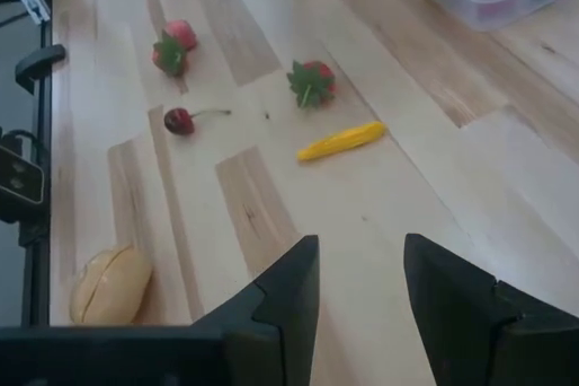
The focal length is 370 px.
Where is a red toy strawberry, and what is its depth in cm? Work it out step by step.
Pixel: (310, 77)
Opposite edges: (311, 61), (311, 106)
Size in pixels = 106 − 61 = 45 px
True size ≈ 3.5 cm
Distance from the camera = focal length × true size ÷ size in pixels = 370 × 3.5 ÷ 45 = 28.8 cm
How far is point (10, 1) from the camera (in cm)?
53.4
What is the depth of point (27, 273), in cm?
27.4
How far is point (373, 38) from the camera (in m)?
0.336
